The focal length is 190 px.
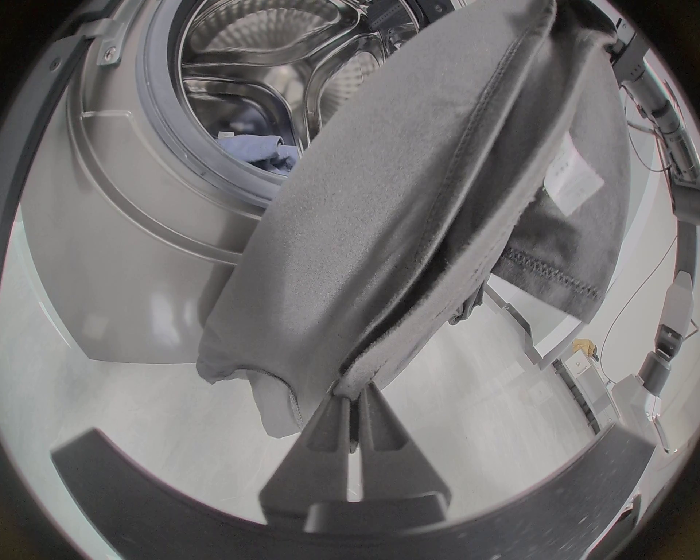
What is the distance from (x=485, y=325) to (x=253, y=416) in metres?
1.48

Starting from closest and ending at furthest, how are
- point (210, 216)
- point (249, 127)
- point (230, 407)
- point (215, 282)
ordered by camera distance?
point (210, 216) → point (215, 282) → point (230, 407) → point (249, 127)

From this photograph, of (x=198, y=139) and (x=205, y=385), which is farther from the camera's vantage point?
(x=205, y=385)

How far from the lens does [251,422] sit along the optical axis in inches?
9.77

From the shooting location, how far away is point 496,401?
56.9cm

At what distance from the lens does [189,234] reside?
0.450 ft

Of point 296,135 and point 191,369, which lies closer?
point 191,369

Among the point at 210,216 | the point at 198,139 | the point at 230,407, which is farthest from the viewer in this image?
the point at 230,407

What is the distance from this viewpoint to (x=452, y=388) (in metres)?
0.53

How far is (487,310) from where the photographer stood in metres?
1.51

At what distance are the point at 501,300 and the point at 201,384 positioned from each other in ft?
8.61

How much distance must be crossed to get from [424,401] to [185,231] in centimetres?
60.7

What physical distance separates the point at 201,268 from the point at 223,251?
1.19 inches

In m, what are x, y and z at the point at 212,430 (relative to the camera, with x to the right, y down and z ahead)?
(-0.215, 0.237, 0.204)

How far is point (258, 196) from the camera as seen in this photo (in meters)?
0.15

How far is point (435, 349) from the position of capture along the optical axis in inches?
26.01

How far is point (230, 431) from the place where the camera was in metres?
0.22

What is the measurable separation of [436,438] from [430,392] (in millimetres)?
140

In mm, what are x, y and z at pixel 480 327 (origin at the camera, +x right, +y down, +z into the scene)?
(861, 318, 1077)

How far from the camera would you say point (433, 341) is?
705 mm

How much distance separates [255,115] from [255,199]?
1.136 ft

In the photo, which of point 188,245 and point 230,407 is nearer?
point 188,245

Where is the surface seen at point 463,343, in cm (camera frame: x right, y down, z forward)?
(55.0, 31.2, 80.2)
